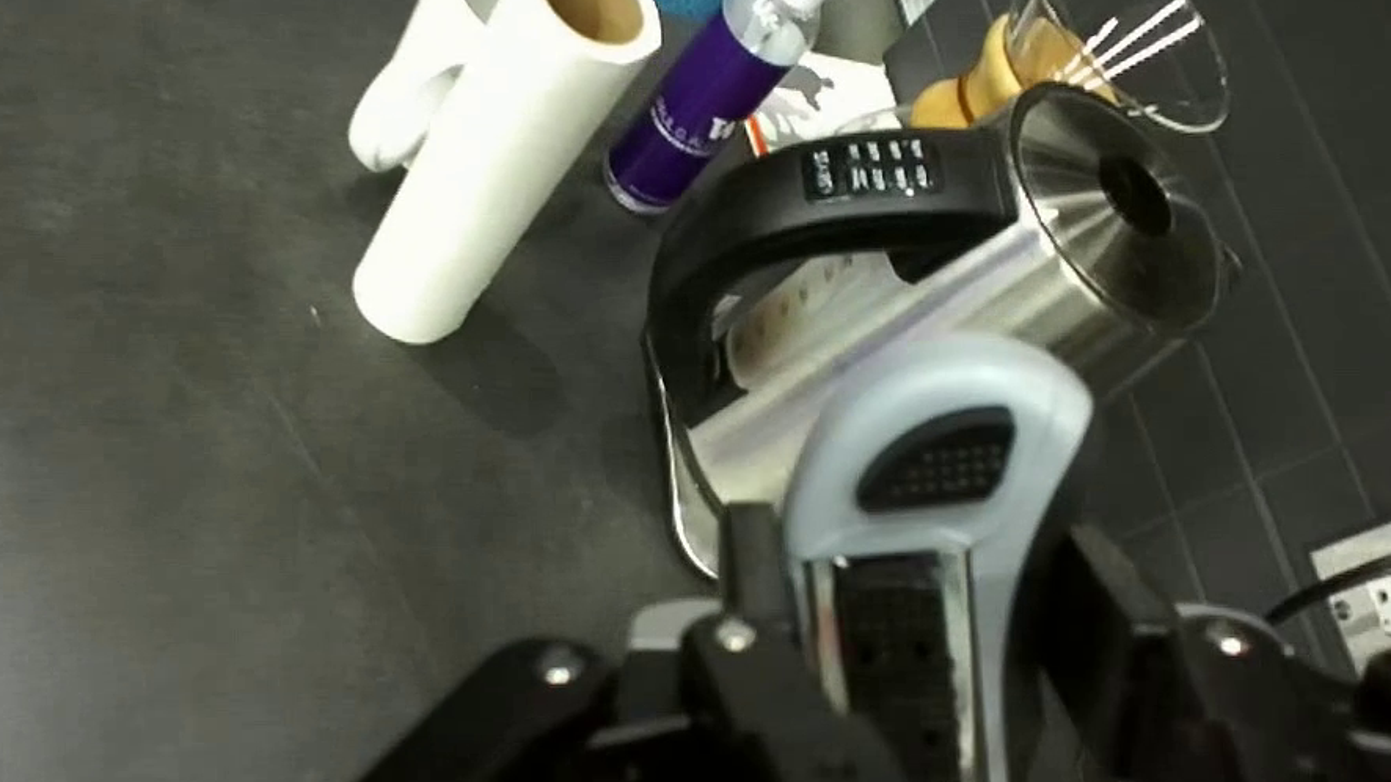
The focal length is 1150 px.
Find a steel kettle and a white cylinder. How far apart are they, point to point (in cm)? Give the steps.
Steel kettle: at (1016, 228), depth ~ 42.4 cm
White cylinder: at (570, 35), depth ~ 38.0 cm
Difference across the image ~ 16.8 cm
Depth difference = 42.4 - 38.0 = 4.4 cm
Distance = sqrt(difference across the image**2 + depth difference**2) = sqrt(16.8**2 + 4.4**2) = 17.4 cm
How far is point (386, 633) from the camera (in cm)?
47.7
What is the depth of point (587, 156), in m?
0.66
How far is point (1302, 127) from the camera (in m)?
0.59
